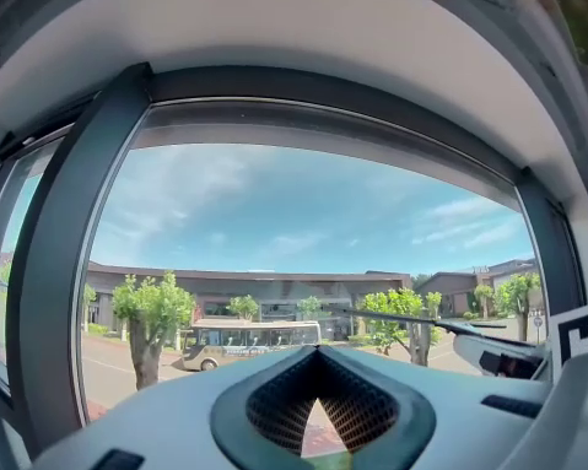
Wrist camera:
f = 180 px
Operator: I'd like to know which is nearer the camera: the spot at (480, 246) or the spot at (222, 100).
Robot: the spot at (222, 100)
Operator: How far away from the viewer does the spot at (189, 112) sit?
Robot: 45.8 cm
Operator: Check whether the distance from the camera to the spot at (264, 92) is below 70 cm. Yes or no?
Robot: yes
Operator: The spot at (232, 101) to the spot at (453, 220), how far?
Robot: 84.7 cm
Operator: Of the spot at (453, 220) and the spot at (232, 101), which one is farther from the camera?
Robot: the spot at (453, 220)
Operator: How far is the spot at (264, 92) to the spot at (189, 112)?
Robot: 21.7 cm
